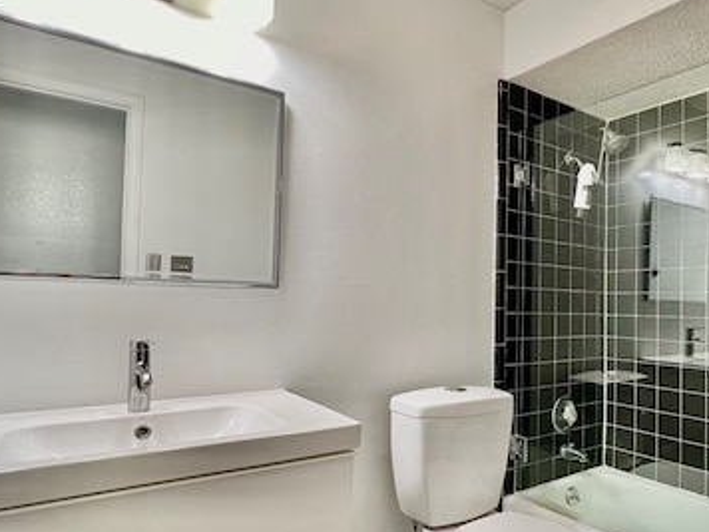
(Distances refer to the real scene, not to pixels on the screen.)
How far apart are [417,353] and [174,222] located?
0.93 metres

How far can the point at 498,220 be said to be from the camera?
2160mm

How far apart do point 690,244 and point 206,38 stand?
6.03 ft

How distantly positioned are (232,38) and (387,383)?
3.94 feet

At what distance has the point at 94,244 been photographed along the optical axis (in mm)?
1449

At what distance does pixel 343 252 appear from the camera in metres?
1.79

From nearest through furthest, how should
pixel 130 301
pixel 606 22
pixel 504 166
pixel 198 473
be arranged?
pixel 198 473, pixel 130 301, pixel 606 22, pixel 504 166

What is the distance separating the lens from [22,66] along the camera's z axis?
1.41 m

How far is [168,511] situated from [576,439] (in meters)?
1.78

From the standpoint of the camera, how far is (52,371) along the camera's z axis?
1398mm

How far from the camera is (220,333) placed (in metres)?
1.58

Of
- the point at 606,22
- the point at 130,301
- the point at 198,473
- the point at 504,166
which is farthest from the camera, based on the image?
the point at 504,166

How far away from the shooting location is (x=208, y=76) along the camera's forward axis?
1612mm

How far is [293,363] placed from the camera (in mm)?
1684

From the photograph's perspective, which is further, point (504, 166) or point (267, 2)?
point (504, 166)

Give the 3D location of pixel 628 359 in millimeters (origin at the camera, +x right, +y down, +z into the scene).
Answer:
(1237, 421, 2171)

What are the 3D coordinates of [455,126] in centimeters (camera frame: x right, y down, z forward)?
(41, -55, 207)

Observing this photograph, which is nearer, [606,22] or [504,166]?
[606,22]

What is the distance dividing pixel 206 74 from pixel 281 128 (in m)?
0.25

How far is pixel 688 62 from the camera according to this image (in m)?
1.87

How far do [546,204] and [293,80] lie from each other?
116 cm

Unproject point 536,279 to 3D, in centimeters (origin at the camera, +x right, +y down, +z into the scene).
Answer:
(80, 6, 218)

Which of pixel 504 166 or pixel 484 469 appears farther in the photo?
pixel 504 166
